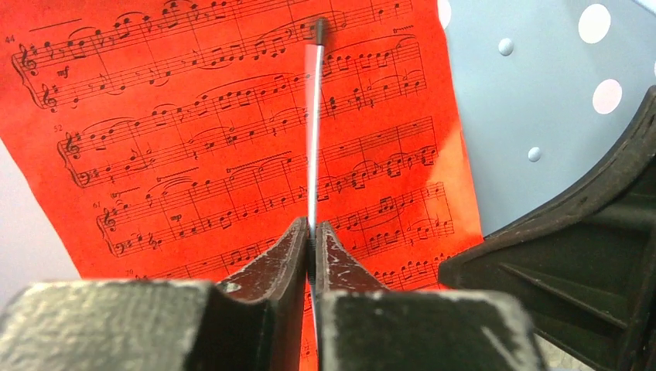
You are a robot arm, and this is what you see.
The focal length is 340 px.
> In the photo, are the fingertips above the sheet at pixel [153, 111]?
no
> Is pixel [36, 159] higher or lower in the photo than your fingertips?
higher
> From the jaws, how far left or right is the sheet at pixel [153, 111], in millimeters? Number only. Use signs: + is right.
-76
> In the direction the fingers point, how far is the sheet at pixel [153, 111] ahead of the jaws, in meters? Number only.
0.045
